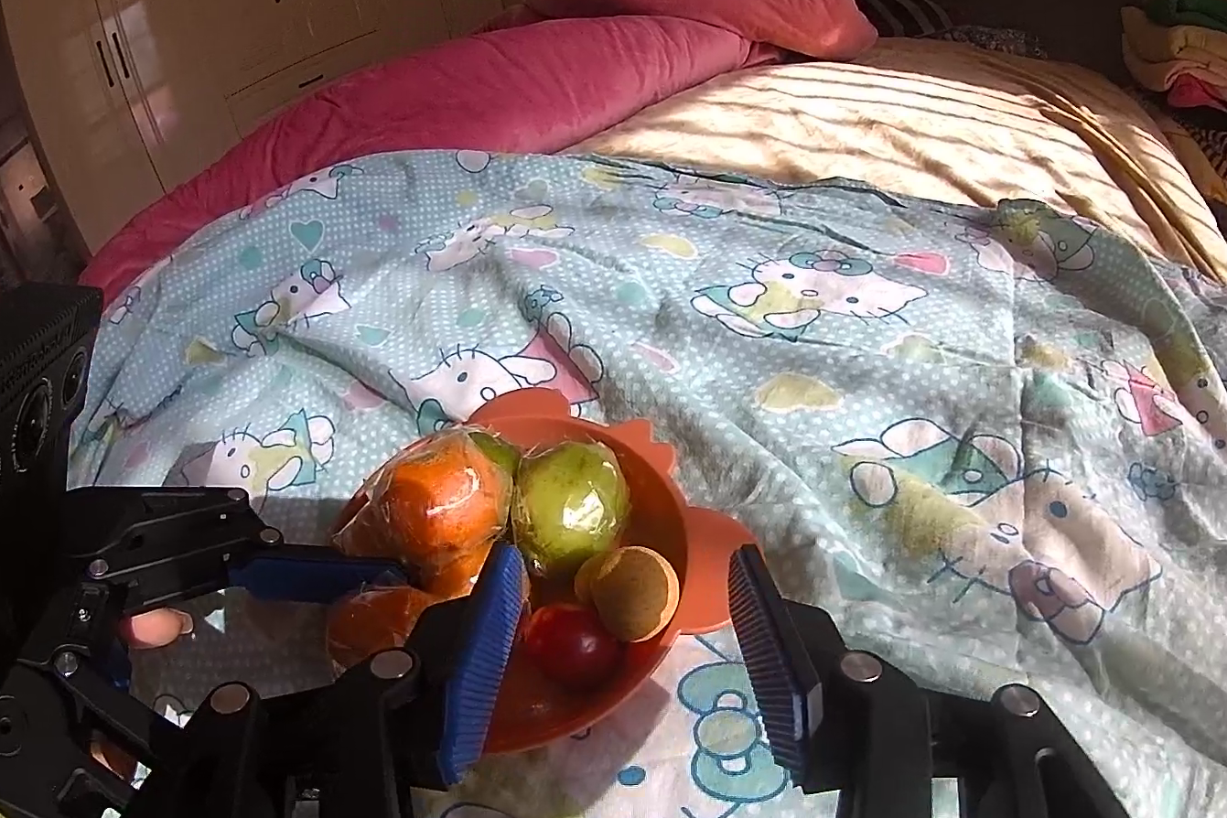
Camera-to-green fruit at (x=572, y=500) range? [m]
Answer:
0.183
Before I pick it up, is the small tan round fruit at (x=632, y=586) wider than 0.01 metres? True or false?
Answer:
true
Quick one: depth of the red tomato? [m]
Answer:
0.154
